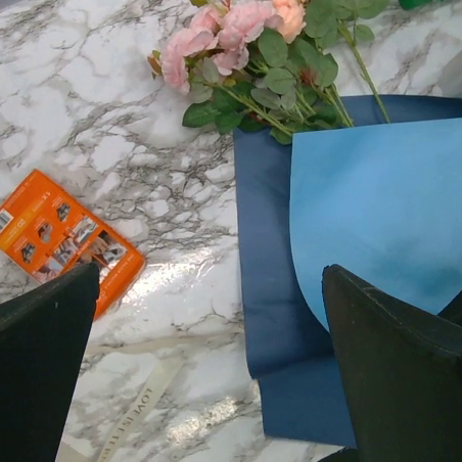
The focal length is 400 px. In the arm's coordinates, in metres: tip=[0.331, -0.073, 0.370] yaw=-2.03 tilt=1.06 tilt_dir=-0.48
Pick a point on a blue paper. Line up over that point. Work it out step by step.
Blue paper: pixel (291, 362)
Where the gripper would land: (213, 289)
Gap right in the picture ≈ 0.095 m
Gap up in the picture ≈ -0.088 m
Picture right, in the arm's axes = (cos(yaw), sin(yaw)) = (cos(-2.03), sin(-2.03)) = (-0.443, -0.896)
Picture up, in the arm's axes = (-sin(yaw), cos(yaw)) = (0.896, -0.443)
Move = gap right * picture right + gap up * picture up = 0.095 * (-0.443, -0.896) + (-0.088) * (0.896, -0.443) = (-0.121, -0.046) m
New position = tip + move = (0.331, -0.073) + (-0.121, -0.046) = (0.210, -0.119) m
Distance to move = sqrt((-0.121)^2 + (-0.046)^2) = 0.129 m
Lined up before the move (within 0.02 m)? 0.129 >= 0.02, so no
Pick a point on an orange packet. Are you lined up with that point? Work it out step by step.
Orange packet: pixel (40, 227)
Where the gripper would land: (213, 289)
Gap right in the picture ≈ -0.207 m
Gap up in the picture ≈ 0.074 m
Picture right, in the arm's axes = (cos(yaw), sin(yaw)) = (cos(-2.03), sin(-2.03)) = (-0.443, -0.896)
Picture up, in the arm's axes = (-sin(yaw), cos(yaw)) = (0.896, -0.443)
Move = gap right * picture right + gap up * picture up = -0.207 * (-0.443, -0.896) + 0.074 * (0.896, -0.443) = (0.158, 0.153) m
New position = tip + move = (0.331, -0.073) + (0.158, 0.153) = (0.489, 0.080) m
Distance to move = sqrt(0.158^2 + 0.153^2) = 0.220 m
Lined up (within 0.02 m)? 0.220 >= 0.02, so no
